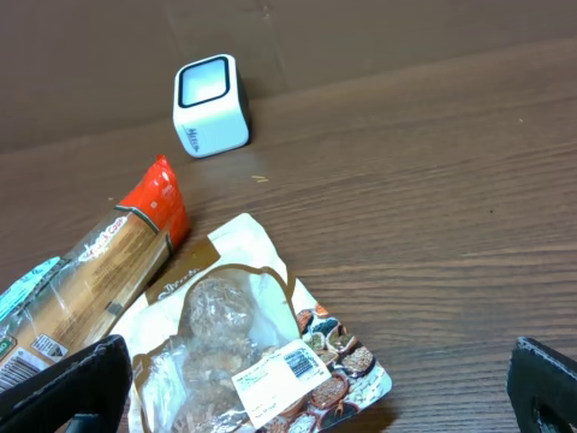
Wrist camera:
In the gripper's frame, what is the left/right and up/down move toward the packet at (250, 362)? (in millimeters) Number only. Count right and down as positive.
[-42, 110]
